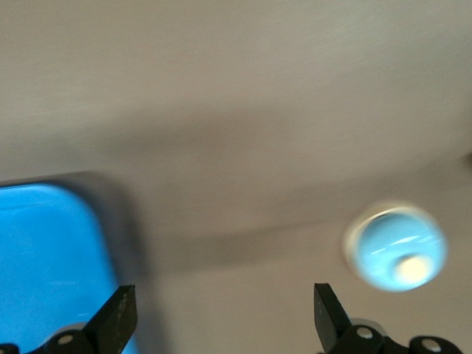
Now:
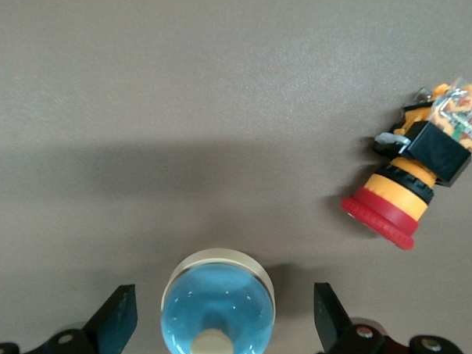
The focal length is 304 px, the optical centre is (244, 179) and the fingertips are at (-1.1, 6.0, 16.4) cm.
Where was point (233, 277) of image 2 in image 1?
[413, 226]
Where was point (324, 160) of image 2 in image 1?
[467, 126]
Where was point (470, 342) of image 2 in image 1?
out of view
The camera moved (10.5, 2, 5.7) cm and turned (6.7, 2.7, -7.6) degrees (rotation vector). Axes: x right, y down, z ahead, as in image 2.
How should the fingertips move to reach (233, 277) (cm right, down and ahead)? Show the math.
Same point in image 1: (413, 226)
Lens distortion: small
Without the rotation = (413, 226) rotated by (-6.7, -2.7, 7.6) degrees = (389, 283)
Shift in x = 389 - 233 = 156 px
Pixels from centre = 389 - 244 = 145 px
Depth = (focal length * move right - pixels from centre * move ahead) / shift = (304 * 10.5 - 145 * 5.7) / 156 = (3192 - 826.5) / 156 = 2365.5 / 156 = 15.2 cm
Right of the camera = (x - centre x) * depth / focal length = (233 - 244) * 15.2 / 304 = -0.5 cm
Down from the camera = (y - centre y) * depth / focal length = (277 - 179) * 15.2 / 304 = 4.9 cm
Offset = (right, down, depth) - fingertips = (-0.5, 4.9, 15.2) - (-1.1, 6.0, 16.4) = (0.6, -1.1, -1.2) cm
Would the fingertips close on that exact spot? maybe
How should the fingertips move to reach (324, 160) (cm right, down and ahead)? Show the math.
Same point in image 1: (467, 126)
Lens distortion: small
Without the rotation = (467, 126) rotated by (-6.7, -2.7, 7.6) degrees = (447, 191)
Shift in x = 447 - 324 = 123 px
Pixels from centre = 447 - 244 = 203 px
Depth = (focal length * move right - pixels from centre * move ahead) / shift = (304 * 10.5 - 203 * 5.7) / 123 = (3192 - 1157.1) / 123 = 2034.9 / 123 = 16.5 cm
Right of the camera = (x - centre x) * depth / focal length = (324 - 244) * 16.5 / 304 = 4.3 cm
Down from the camera = (y - centre y) * depth / focal length = (160 - 179) * 16.5 / 304 = -1.0 cm
Offset = (right, down, depth) - fingertips = (4.3, -1.0, 16.5) - (-1.1, 6.0, 16.4) = (5.4, -7.0, 0.1) cm
Would the fingertips close on that exact spot? no
